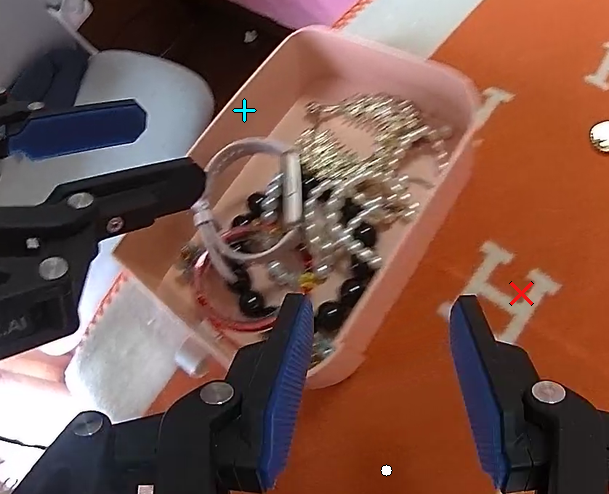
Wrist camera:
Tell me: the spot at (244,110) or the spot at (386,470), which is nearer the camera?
The spot at (386,470).

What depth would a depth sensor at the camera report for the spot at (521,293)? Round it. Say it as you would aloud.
Nineteen centimetres.

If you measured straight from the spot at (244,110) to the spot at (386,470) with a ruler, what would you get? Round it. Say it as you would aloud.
Nineteen centimetres.

